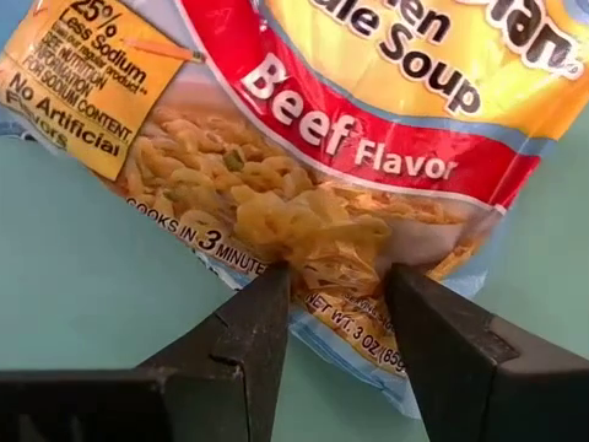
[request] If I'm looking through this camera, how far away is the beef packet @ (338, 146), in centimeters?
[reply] 9.1 centimeters.
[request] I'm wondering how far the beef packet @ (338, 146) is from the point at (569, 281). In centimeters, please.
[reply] 7.1 centimeters.
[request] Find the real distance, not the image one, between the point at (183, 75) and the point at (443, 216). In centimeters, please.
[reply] 6.8 centimeters.
